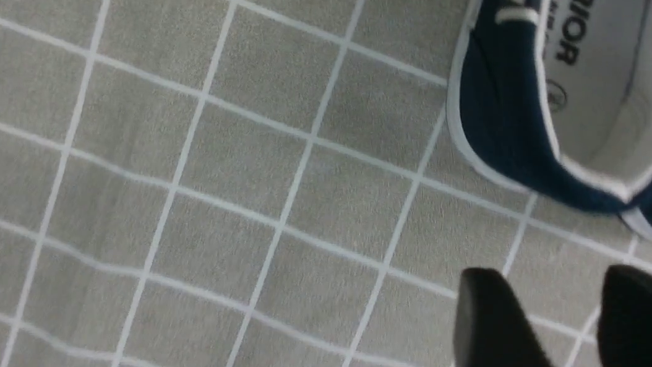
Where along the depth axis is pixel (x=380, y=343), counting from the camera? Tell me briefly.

Pixel (x=380, y=343) is at a depth of 25.5 cm.

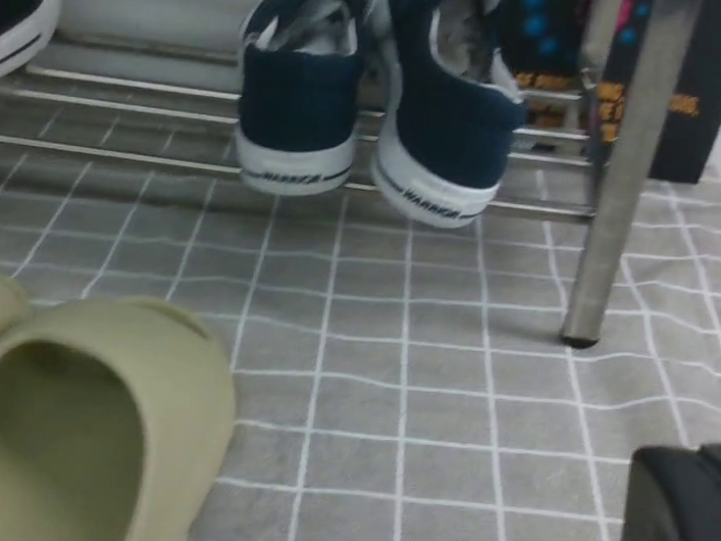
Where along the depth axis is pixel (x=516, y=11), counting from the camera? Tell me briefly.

Pixel (x=516, y=11) is at a depth of 66.8 cm.

